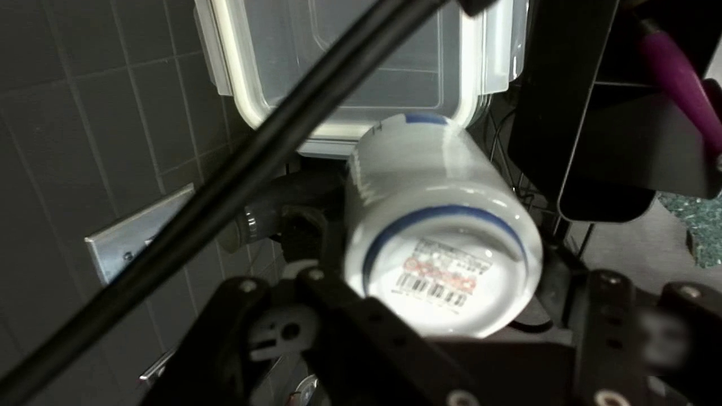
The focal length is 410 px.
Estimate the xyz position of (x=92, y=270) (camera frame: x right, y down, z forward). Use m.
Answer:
(-0.225, 0.056, 0.346)

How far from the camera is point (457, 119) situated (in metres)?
0.247

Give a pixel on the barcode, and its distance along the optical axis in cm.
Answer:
(435, 282), 14.4 cm

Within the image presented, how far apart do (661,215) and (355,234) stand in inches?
14.69

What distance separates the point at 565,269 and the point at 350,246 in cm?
6.9

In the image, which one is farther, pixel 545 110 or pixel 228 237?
pixel 228 237

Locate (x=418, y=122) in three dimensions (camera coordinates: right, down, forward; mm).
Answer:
(26, -36, 185)

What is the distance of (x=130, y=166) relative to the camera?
35.9 cm

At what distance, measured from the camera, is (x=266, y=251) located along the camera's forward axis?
57.5 centimetres

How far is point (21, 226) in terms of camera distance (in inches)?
11.54

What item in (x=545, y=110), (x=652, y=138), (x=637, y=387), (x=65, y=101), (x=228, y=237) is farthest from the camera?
(x=228, y=237)

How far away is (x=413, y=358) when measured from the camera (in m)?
0.080

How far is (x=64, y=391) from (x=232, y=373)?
1.185 ft

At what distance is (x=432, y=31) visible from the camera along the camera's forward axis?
0.250 metres

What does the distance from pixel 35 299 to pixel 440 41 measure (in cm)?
34.2

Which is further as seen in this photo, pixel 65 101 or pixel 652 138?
pixel 65 101

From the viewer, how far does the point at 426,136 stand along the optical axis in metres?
0.171

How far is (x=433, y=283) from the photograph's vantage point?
0.144 meters

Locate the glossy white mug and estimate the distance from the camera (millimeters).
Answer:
[442, 225], 133 millimeters
